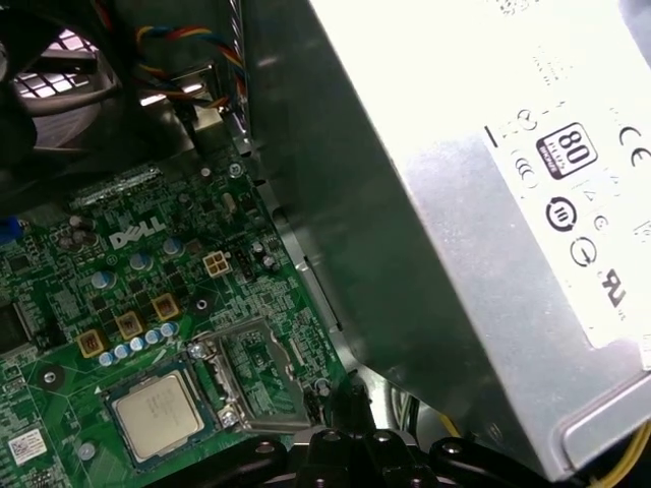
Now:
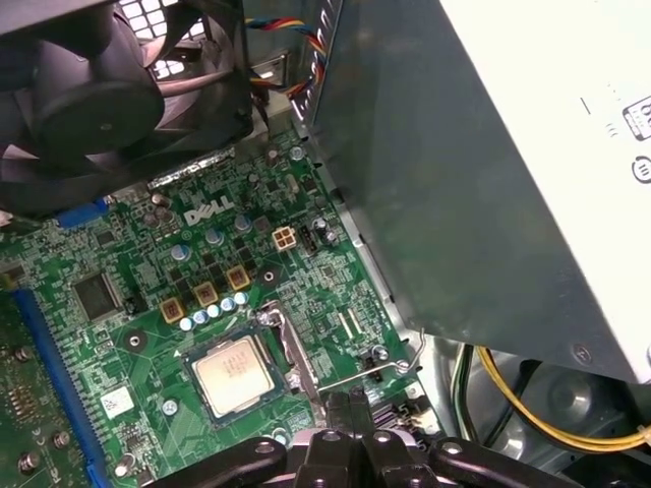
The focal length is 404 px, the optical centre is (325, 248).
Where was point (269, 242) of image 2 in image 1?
[202, 267]
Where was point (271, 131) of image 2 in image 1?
[204, 147]
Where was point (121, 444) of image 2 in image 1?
out of view
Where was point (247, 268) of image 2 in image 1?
[178, 296]
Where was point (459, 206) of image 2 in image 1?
[369, 245]
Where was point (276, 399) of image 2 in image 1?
[207, 439]
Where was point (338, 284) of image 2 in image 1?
[278, 312]
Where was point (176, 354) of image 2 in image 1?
[97, 391]
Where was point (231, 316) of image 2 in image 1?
[159, 348]
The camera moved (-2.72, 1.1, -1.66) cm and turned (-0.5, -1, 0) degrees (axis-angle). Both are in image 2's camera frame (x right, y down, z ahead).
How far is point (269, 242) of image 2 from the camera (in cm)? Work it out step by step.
Same point in image 1: (202, 267)
Lens distortion: small
With the camera's turn undone = (202, 267) rotated by (0.5, 1, 0) degrees = (210, 263)
Disparity in x = 210 - 269 = -59 px
Pixels from centre = 210 - 325 = -115 px
Depth = (focal length * move right - pixels from centre * move ahead) / disparity = (404 * (-2.72) - (-115) * (-1.66)) / (-59) = (-1098.88 - 190.9) / (-59) = -1289.78 / (-59) = 21.9 cm
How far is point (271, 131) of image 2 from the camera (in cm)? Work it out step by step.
Same point in image 1: (204, 147)
Lens distortion: small
With the camera's turn undone = (204, 147) rotated by (0.5, 1, 0) degrees = (211, 144)
Disparity in x = 211 - 271 = -60 px
Pixels from centre = 211 - 325 = -114 px
Depth = (focal length * move right - pixels from centre * move ahead) / disparity = (404 * (-2.72) - (-114) * (-1.66)) / (-60) = (-1098.88 - 189.24) / (-60) = -1288.12 / (-60) = 21.5 cm
